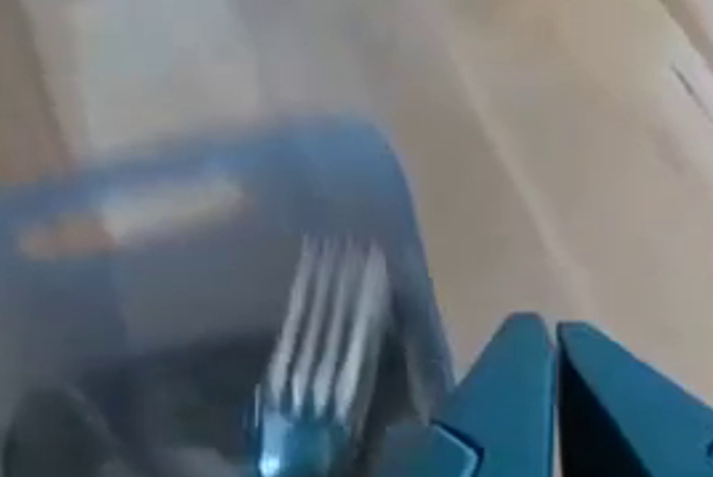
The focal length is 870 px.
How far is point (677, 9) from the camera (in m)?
0.340
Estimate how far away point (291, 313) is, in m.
0.264
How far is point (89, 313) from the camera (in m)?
0.271
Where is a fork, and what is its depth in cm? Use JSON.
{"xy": [320, 374], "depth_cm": 24.7}
